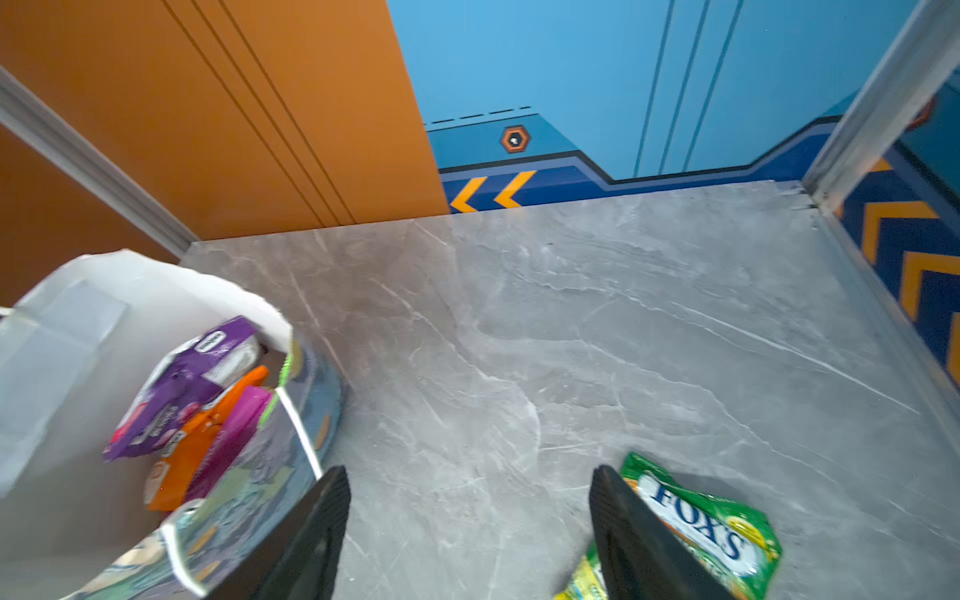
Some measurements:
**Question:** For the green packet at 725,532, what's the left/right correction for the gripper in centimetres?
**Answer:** 22.7 cm to the right

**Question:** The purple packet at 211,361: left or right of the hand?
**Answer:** Left

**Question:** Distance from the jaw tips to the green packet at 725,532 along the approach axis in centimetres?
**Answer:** 11.0 cm

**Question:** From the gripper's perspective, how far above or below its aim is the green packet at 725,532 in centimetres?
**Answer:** 22.1 cm down

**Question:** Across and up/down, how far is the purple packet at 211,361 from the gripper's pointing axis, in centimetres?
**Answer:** 23.3 cm to the left / 10.7 cm down

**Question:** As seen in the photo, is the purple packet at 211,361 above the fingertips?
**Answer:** Yes

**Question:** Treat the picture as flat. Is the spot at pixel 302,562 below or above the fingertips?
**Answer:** Below

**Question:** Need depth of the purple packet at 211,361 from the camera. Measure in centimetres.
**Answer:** 31.1 cm

